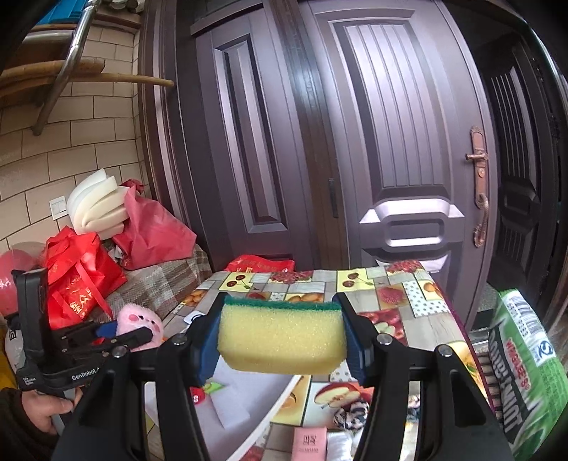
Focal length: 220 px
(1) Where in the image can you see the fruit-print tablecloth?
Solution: (408, 311)
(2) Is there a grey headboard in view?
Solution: No
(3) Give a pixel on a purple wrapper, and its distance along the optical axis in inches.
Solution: Not found
